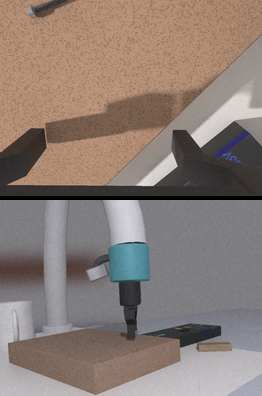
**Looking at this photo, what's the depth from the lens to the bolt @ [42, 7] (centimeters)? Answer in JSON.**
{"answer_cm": 9.4}

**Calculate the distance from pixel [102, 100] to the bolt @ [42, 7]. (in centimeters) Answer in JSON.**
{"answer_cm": 5.3}

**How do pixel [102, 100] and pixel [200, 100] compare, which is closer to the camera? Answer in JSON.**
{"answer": "pixel [102, 100]"}

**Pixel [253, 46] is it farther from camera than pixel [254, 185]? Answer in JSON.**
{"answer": true}

